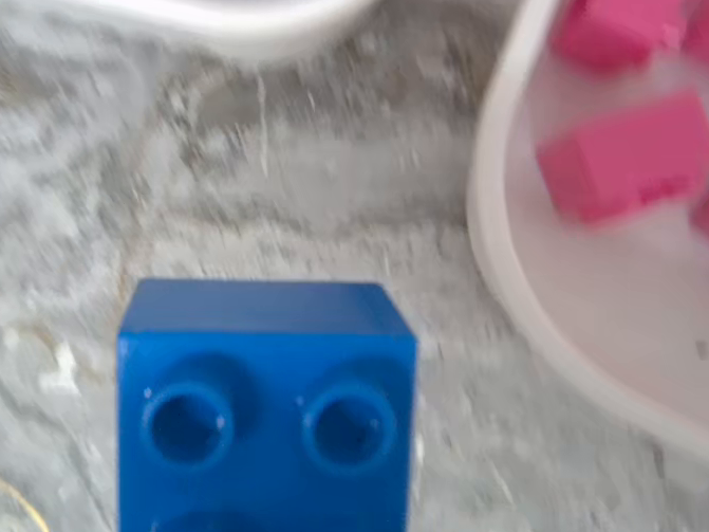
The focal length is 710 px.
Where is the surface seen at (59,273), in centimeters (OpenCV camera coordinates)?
(-9.3, 0.2, 21.2)

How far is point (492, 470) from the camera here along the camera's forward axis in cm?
21.9

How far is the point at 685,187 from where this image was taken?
7.66 inches

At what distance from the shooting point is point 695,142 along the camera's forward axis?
19.0 cm

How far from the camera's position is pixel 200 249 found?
0.704 feet

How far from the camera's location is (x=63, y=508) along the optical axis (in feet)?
0.689

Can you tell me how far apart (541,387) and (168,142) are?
0.427 ft

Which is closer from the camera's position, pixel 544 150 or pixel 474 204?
pixel 474 204

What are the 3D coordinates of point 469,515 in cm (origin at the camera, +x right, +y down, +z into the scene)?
(3.0, 6.5, 21.8)

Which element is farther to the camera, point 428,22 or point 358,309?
point 428,22

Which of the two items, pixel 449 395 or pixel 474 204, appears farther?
pixel 449 395

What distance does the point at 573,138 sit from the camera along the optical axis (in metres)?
0.191

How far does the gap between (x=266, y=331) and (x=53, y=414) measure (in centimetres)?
16.5

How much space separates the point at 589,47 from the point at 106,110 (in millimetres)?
145

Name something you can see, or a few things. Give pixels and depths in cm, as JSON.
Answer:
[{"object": "blue brick", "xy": [262, 444], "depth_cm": 7.4}, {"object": "oblong brick", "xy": [262, 355], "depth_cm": 7.3}]

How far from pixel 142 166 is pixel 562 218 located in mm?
127

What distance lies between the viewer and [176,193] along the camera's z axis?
0.214 metres

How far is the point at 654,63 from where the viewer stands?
222mm
